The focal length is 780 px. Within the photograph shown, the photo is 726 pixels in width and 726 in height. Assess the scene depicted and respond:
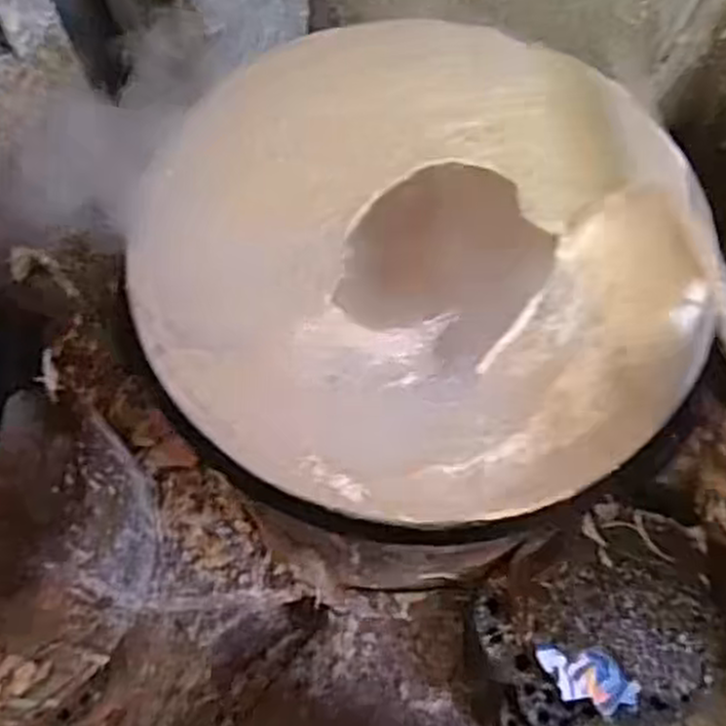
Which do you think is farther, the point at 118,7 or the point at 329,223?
the point at 118,7

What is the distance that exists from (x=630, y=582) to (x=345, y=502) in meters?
0.29

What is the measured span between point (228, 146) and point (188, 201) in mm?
47

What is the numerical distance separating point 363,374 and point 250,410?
6.8cm

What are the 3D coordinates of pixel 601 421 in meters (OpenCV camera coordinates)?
(0.140, 0.034, 0.453)

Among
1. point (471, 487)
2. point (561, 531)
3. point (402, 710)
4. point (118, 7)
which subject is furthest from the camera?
point (402, 710)

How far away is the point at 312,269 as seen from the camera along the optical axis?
0.50 m

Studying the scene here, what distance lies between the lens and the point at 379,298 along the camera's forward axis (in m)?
0.49

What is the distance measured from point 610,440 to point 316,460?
171 millimetres

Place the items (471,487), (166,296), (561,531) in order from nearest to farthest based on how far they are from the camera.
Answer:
(471,487)
(166,296)
(561,531)

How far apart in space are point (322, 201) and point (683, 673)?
0.45 metres

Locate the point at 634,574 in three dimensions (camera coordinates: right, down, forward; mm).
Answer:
(216, 168, 617)

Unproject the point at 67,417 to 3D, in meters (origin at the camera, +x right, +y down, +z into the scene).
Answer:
(-0.235, 0.043, 0.644)

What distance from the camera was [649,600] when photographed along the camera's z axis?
0.61 m

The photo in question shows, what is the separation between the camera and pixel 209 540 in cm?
94.1

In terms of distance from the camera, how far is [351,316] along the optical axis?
0.48 metres

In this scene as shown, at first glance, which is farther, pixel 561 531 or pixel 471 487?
pixel 561 531

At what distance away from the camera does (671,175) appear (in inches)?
20.37

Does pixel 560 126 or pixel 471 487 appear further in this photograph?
pixel 560 126

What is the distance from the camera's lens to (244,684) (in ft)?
3.89

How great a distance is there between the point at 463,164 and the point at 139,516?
55.0cm

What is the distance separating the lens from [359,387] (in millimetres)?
460

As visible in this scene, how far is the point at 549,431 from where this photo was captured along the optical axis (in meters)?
0.45
